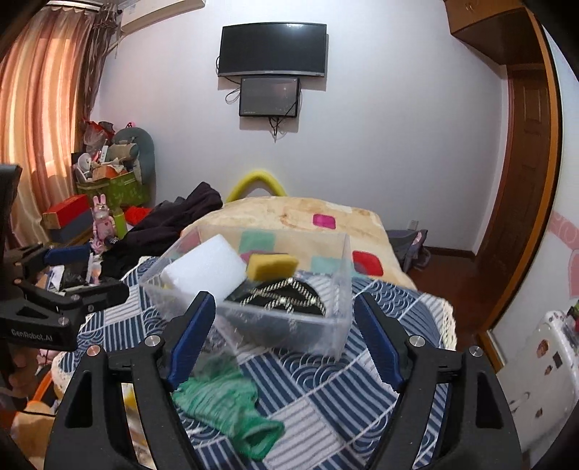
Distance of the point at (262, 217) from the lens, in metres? 0.74
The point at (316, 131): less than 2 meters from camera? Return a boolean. true
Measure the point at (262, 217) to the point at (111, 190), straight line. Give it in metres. 1.26
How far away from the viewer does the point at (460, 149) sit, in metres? 1.27
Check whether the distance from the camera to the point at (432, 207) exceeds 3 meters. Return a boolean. false
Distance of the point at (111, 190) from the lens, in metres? 1.20
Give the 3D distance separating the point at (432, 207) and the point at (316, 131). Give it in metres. 1.13
